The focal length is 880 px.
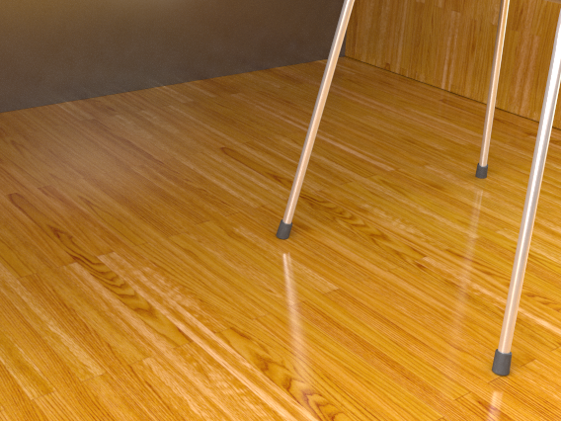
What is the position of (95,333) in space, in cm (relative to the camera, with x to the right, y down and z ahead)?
(-20, 13, 94)

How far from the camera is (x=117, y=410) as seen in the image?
0.83 m

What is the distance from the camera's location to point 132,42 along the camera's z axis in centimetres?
168

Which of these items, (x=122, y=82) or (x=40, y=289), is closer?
(x=40, y=289)

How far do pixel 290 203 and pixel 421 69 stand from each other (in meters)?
0.84

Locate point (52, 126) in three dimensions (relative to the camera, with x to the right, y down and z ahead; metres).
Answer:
(-0.40, -0.15, 1.52)

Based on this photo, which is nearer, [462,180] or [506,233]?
[506,233]

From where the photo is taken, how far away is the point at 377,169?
4.66 feet

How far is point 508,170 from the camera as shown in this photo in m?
1.45

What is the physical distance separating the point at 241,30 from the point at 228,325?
1.01 meters

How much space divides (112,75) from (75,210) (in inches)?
21.3

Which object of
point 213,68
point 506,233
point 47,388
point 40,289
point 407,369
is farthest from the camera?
point 213,68

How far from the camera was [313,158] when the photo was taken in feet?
4.75

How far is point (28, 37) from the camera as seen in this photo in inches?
60.8

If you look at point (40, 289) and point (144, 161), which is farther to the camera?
point (144, 161)

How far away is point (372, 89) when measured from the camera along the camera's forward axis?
1.83 m

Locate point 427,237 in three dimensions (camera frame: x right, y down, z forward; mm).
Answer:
(199, 36, 1204)

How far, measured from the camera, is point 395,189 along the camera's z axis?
135cm

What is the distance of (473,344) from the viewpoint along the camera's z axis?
3.19ft

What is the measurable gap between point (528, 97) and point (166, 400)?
43.3 inches

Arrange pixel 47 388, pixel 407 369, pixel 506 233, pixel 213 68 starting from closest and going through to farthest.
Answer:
pixel 47 388 < pixel 407 369 < pixel 506 233 < pixel 213 68

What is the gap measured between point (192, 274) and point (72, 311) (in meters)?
0.16

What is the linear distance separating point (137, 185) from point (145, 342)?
0.42 m
